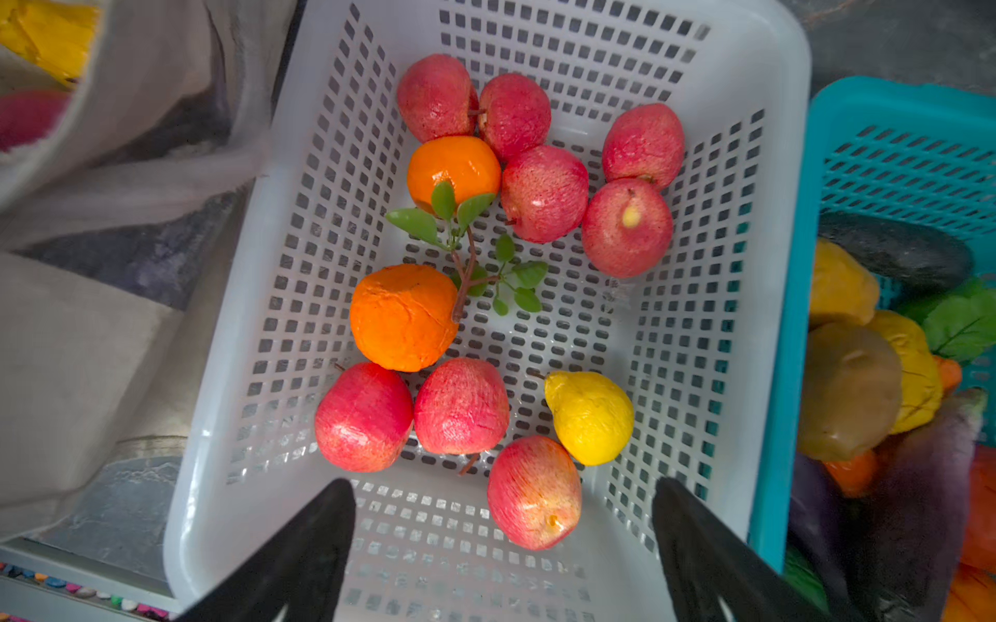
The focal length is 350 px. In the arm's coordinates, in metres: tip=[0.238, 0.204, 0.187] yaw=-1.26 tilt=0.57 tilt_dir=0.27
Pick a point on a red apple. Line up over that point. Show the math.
Red apple: at (534, 482)
Spot straight below the gripper: (494, 411)
Gap right in the picture ≈ 0.024 m
Gap up in the picture ≈ -0.038 m
Picture right, in the arm's axes = (cos(yaw), sin(yaw)) = (cos(-1.26), sin(-1.26)) = (0.306, -0.952)
Picture up, in the arm's axes = (-sin(yaw), cos(yaw)) = (0.952, 0.306)
Move = gap right · picture right + gap up · picture up = 0.024 · (0.306, -0.952) + (-0.038) · (0.952, 0.306) = (-0.029, -0.034) m
Target = tip + move = (0.238, 0.204) + (-0.029, -0.034) = (0.209, 0.170) m
Length of the move = √((-0.029)² + (-0.034)²) = 0.045 m
Already lined up (within 0.02 m)? 0.045 ≥ 0.02, so no
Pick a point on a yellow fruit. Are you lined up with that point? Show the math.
Yellow fruit: at (589, 405)
Spot straight below the gripper: (494, 411)
Gap right in the picture ≈ 0.060 m
Gap up in the picture ≈ 0.002 m
Picture right, in the arm's axes = (cos(yaw), sin(yaw)) = (cos(-1.26), sin(-1.26)) = (0.306, -0.952)
Picture up, in the arm's axes = (-sin(yaw), cos(yaw)) = (0.952, 0.306)
Move = gap right · picture right + gap up · picture up = 0.060 · (0.306, -0.952) + 0.002 · (0.952, 0.306) = (0.020, -0.057) m
Target = tip + move = (0.238, 0.204) + (0.020, -0.057) = (0.258, 0.147) m
Length of the move = √(0.020² + (-0.057)²) = 0.060 m
Lined up (within 0.02 m)? 0.060 ≥ 0.02, so no
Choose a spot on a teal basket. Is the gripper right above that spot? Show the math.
Teal basket: at (900, 145)
Spot straight below the gripper: (494, 411)
Gap right in the picture ≈ 0.247 m
Gap up in the picture ≈ 0.147 m
Picture right, in the arm's axes = (cos(yaw), sin(yaw)) = (cos(-1.26), sin(-1.26)) = (0.306, -0.952)
Picture up, in the arm's axes = (-sin(yaw), cos(yaw)) = (0.952, 0.306)
Move = gap right · picture right + gap up · picture up = 0.247 · (0.306, -0.952) + 0.147 · (0.952, 0.306) = (0.216, -0.190) m
Target = tip + move = (0.238, 0.204) + (0.216, -0.190) = (0.454, 0.014) m
Length of the move = √(0.216² + (-0.190)²) = 0.288 m
Lined up (within 0.02 m)? 0.288 ≥ 0.02, so no
